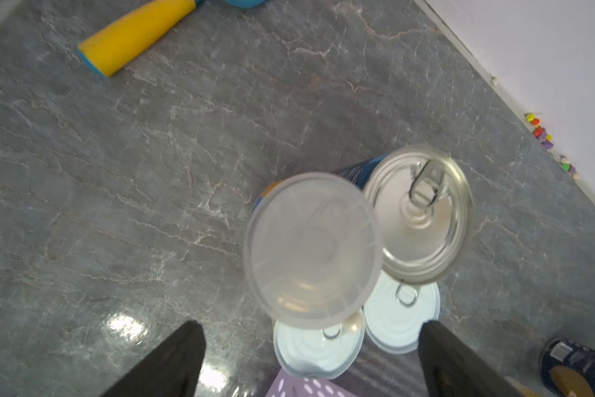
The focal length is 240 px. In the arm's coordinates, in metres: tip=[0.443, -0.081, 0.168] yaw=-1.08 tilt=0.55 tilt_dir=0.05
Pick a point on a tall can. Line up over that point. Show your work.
Tall can: at (587, 377)
Where the gripper would land: (301, 320)
Gap right in the image ≈ 0.372 m
Gap up in the image ≈ -0.147 m
Image right, in the arm's axes = (cos(yaw), sin(yaw)) = (cos(-1.08), sin(-1.08)) = (0.471, -0.882)
Image up, in the arm's axes = (-sin(yaw), cos(yaw)) = (0.882, 0.471)
Move = gap right × image right + gap up × image up = 0.372 × (0.471, -0.882) + (-0.147) × (0.882, 0.471) = (0.046, -0.397) m
Target = tip + move = (0.443, -0.081) + (0.046, -0.397) = (0.489, -0.478) m
Distance to move = √(0.046² + (-0.397)²) = 0.400 m
Already lined up (within 0.02 m)? 0.400 ≥ 0.02, so no
